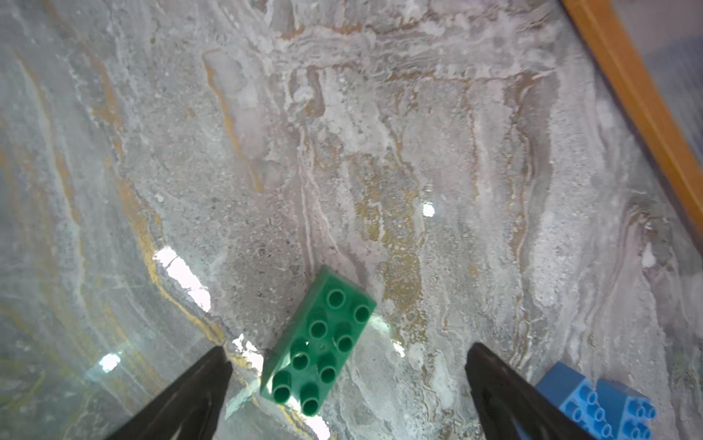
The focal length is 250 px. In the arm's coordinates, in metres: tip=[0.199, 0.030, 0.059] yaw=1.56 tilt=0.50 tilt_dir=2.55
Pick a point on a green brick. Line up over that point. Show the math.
Green brick: at (304, 364)
Where the gripper would land: (331, 318)
Error right in the picture ≈ -0.015 m
Error up in the picture ≈ -0.018 m
Picture right, in the arm's axes = (cos(yaw), sin(yaw)) = (cos(1.56), sin(1.56)) = (0.011, 1.000)
Picture up, in the arm's axes = (-sin(yaw), cos(yaw)) = (-1.000, 0.011)
Move = error right × picture right + error up × picture up = -0.015 × (0.011, 1.000) + (-0.018) × (-1.000, 0.011) = (0.018, -0.015) m
New position = tip + move = (0.199, 0.030) + (0.018, -0.015) = (0.217, 0.015) m
Length of the move = √(0.018² + (-0.015)²) = 0.023 m
Lined up before the move (within 0.02 m)? 0.023 ≥ 0.02, so no
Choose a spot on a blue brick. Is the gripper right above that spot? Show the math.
Blue brick: at (631, 411)
Where the gripper would land: (331, 318)
Error right in the picture ≈ 0.237 m
Error up in the picture ≈ -0.099 m
Picture right, in the arm's axes = (cos(yaw), sin(yaw)) = (cos(1.56), sin(1.56)) = (0.011, 1.000)
Picture up, in the arm's axes = (-sin(yaw), cos(yaw)) = (-1.000, 0.011)
Move = error right × picture right + error up × picture up = 0.237 × (0.011, 1.000) + (-0.099) × (-1.000, 0.011) = (0.102, 0.236) m
New position = tip + move = (0.199, 0.030) + (0.102, 0.236) = (0.301, 0.266) m
Length of the move = √(0.102² + 0.236²) = 0.257 m
Lined up (within 0.02 m)? 0.257 ≥ 0.02, so no
